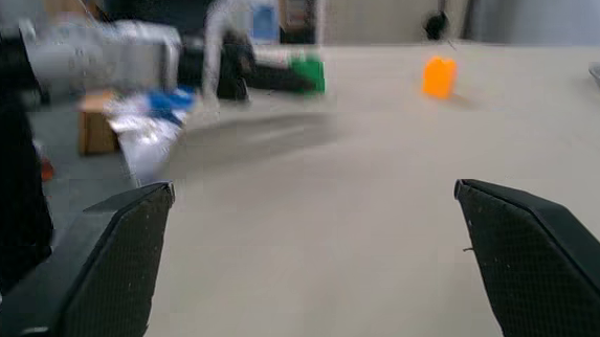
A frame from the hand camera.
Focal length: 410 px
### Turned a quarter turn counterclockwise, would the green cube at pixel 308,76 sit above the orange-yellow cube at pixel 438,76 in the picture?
no

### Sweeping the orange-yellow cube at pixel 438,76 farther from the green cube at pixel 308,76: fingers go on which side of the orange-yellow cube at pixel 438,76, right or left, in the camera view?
left

